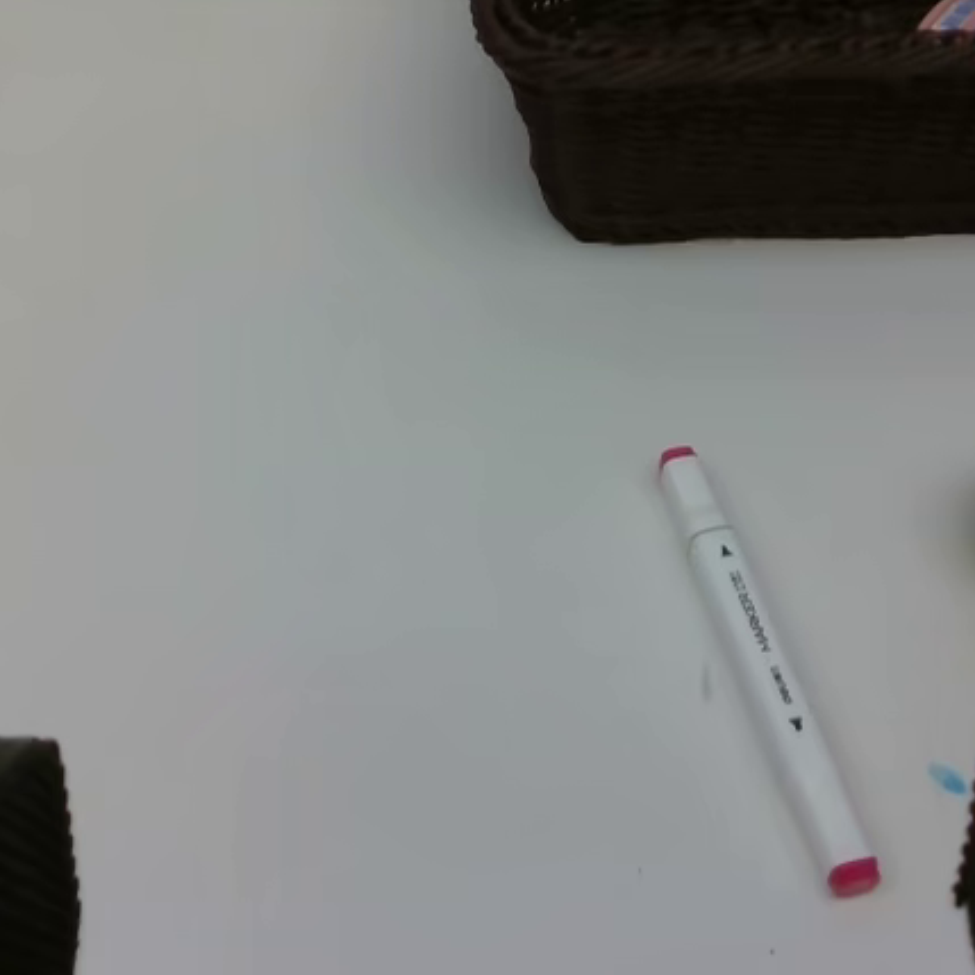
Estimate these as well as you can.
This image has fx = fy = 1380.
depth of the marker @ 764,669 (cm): 40.4
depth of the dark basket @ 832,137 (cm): 50.4
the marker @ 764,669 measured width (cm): 1.6
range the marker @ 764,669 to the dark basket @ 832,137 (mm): 207
